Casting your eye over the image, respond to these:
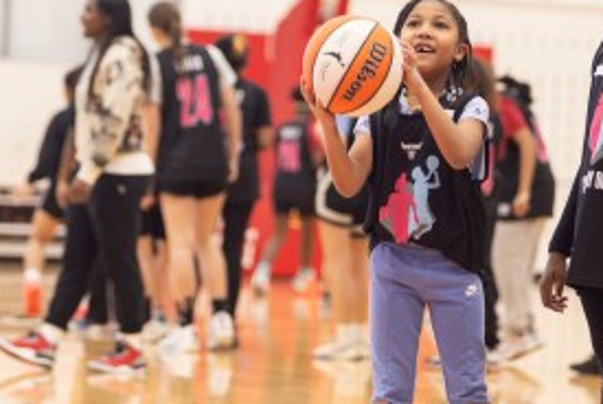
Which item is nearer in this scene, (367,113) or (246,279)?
(367,113)

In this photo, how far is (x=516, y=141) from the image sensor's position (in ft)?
39.8

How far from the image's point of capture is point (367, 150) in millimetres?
5948

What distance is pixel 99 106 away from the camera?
1040cm

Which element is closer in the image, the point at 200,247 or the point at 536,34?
the point at 200,247

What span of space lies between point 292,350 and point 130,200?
273 centimetres

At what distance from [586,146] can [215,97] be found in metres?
6.39

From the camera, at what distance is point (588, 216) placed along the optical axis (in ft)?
18.3

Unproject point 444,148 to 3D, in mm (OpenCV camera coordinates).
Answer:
(408, -154, 5701)

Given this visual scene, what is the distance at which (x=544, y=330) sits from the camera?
51.1 ft

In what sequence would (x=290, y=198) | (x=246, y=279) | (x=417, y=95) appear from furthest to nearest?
(x=246, y=279)
(x=290, y=198)
(x=417, y=95)

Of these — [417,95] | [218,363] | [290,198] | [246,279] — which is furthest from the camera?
[246,279]

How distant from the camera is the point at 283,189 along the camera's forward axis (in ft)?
56.4

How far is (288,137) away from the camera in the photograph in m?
17.2

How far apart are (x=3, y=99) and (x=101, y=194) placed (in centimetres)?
1193

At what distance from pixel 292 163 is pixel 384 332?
11418 mm

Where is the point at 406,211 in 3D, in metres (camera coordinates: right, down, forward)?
(0.31, 0.03, 5.82)

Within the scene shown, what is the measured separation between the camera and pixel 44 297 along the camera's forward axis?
16936 mm

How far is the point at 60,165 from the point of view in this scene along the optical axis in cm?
1310

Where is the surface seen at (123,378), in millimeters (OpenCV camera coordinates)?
(-924, 917, 10404)

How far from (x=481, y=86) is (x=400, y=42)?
1362 millimetres

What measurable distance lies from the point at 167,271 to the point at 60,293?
196 centimetres
